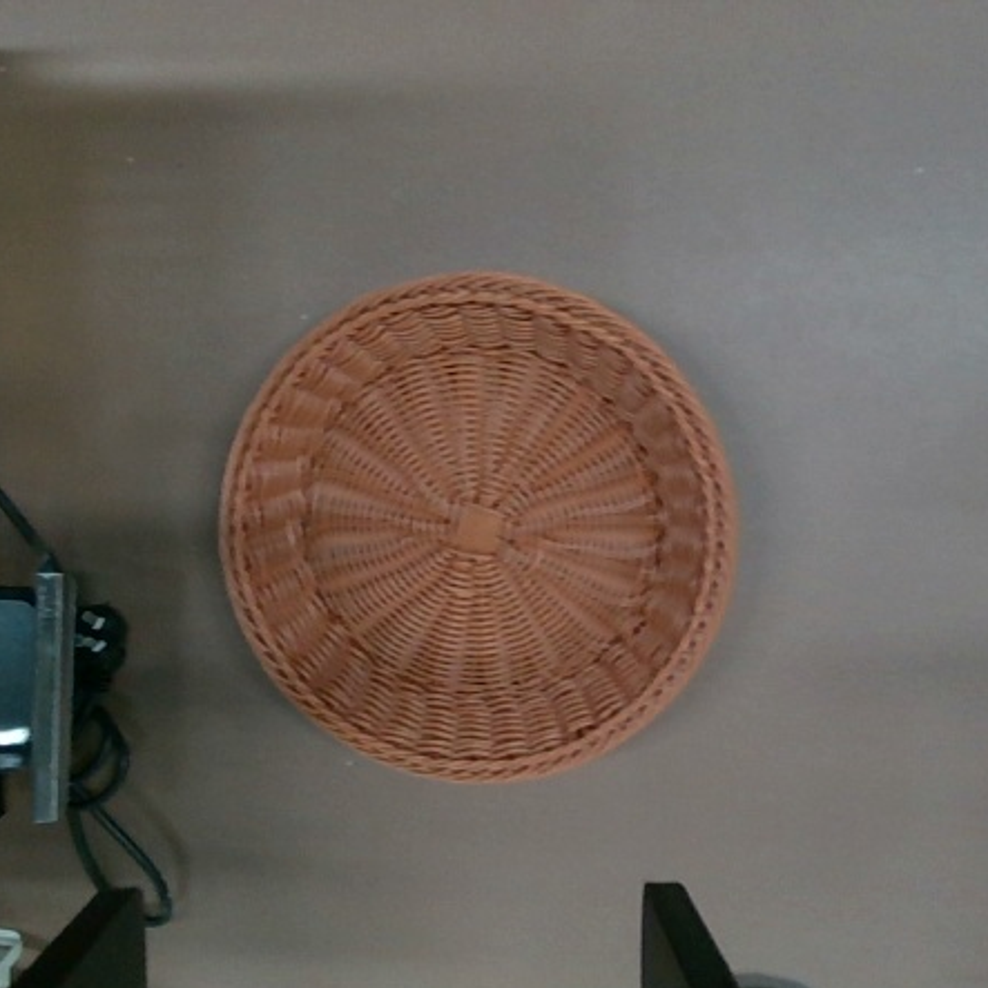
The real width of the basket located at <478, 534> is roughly 289 mm.
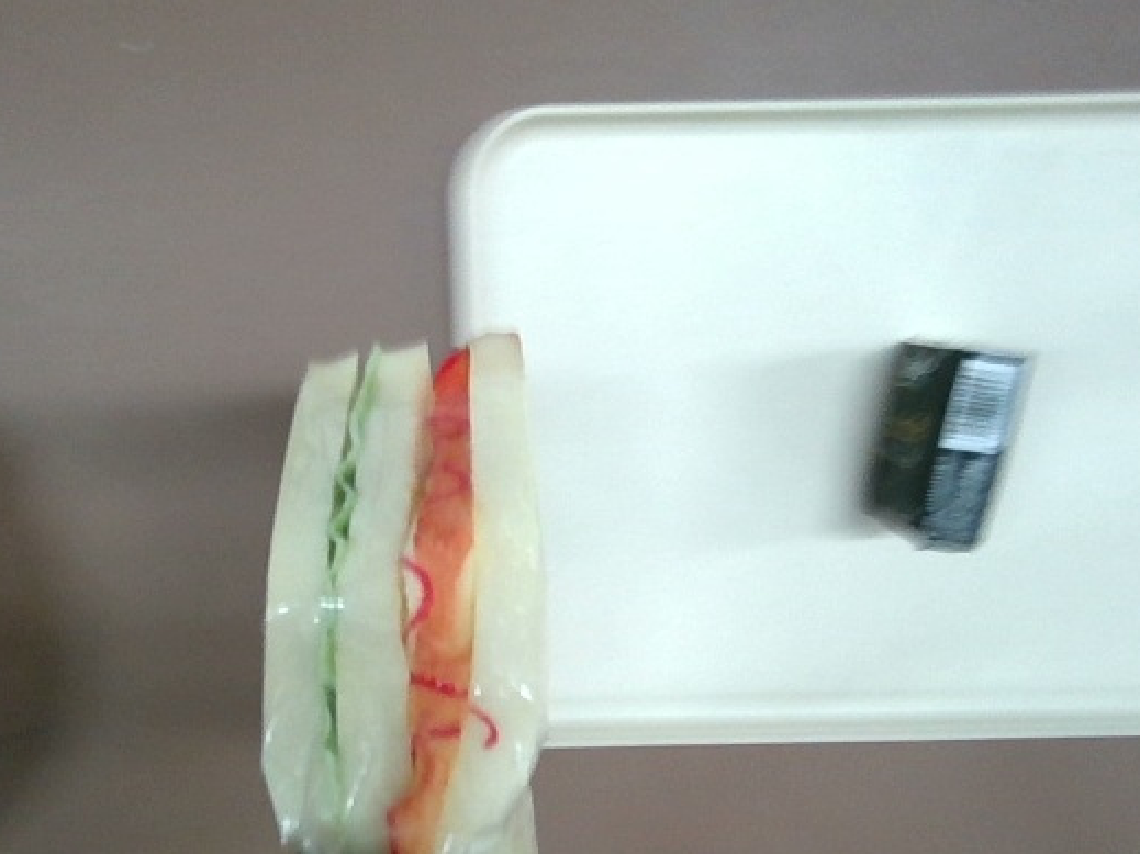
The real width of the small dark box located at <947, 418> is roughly 50 mm.
